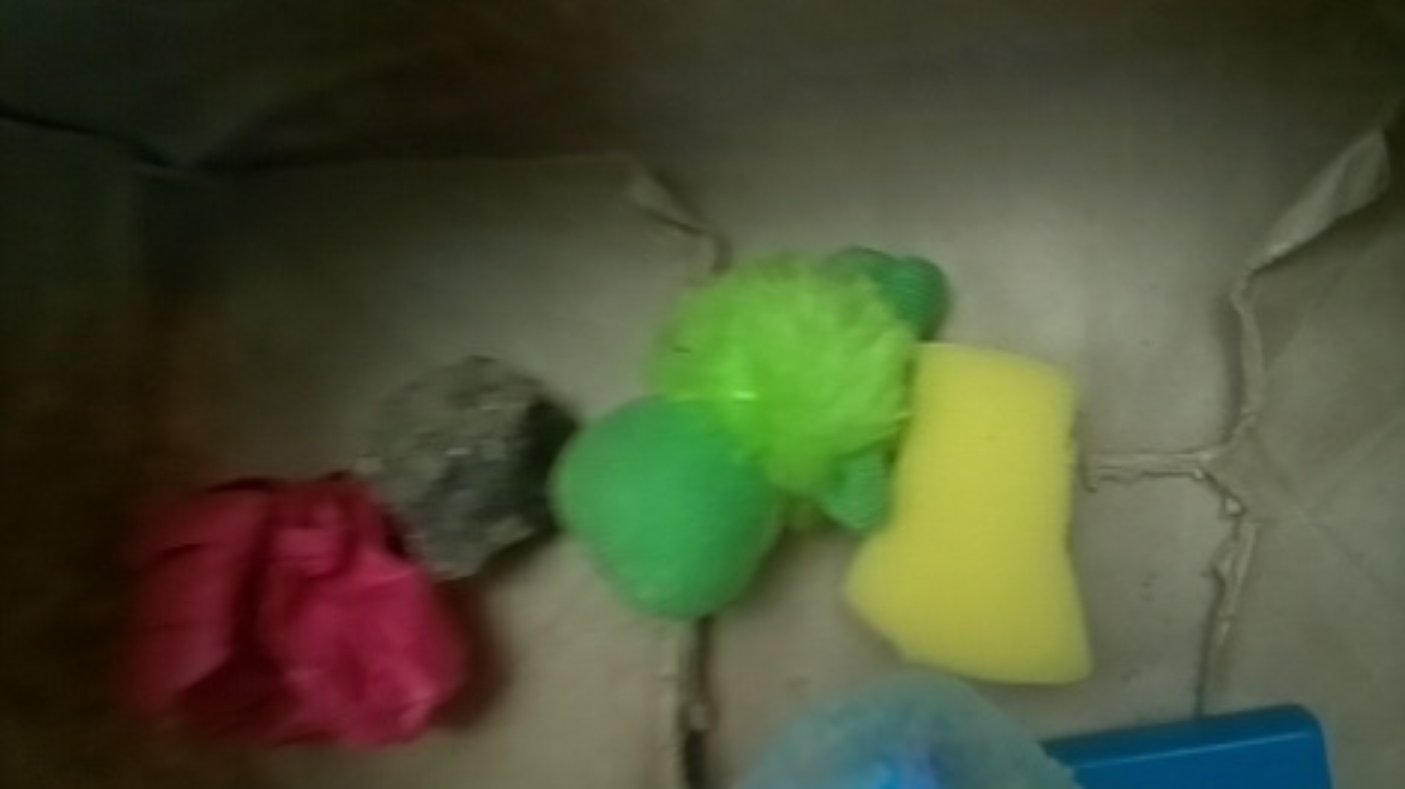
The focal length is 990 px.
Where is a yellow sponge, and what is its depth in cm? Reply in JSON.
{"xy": [970, 518], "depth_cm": 16.0}
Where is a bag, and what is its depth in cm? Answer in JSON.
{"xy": [1394, 500], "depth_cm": 17.8}
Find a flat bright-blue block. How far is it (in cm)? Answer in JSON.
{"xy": [1203, 751], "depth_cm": 17.4}
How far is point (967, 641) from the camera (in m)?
0.164
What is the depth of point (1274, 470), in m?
0.180
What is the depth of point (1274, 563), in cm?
18.3
